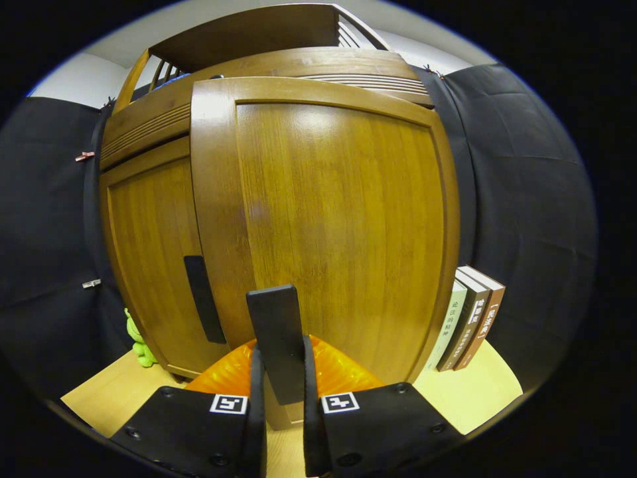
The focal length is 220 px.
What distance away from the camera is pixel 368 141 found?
0.489ft

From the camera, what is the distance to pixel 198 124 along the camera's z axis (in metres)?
0.11

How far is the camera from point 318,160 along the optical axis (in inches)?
5.63

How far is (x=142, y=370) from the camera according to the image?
29.3 cm

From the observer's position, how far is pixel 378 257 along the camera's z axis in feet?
0.56

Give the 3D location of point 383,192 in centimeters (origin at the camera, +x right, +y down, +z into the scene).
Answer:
(5.3, -4.1, 16.0)

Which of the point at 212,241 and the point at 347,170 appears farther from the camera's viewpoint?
the point at 347,170

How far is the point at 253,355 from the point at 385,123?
0.22m

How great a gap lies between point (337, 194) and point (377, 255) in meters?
0.07

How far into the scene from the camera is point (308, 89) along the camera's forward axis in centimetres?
12.8

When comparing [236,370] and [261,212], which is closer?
[236,370]

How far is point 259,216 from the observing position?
134mm

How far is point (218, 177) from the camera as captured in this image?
0.12 meters

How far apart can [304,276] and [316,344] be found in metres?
0.06

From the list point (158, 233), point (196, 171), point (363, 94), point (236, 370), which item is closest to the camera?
point (236, 370)

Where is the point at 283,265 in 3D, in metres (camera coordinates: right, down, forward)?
(-0.024, 0.021, 0.145)

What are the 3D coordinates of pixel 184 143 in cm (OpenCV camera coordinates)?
(-12.5, -10.9, 15.7)

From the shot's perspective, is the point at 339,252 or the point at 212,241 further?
the point at 339,252

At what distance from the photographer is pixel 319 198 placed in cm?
14.7

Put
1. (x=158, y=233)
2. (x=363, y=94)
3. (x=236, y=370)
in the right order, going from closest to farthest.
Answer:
(x=236, y=370), (x=363, y=94), (x=158, y=233)

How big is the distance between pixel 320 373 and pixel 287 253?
0.09 m

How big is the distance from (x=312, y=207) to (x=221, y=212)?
2.41 inches

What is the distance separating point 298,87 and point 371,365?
313 mm
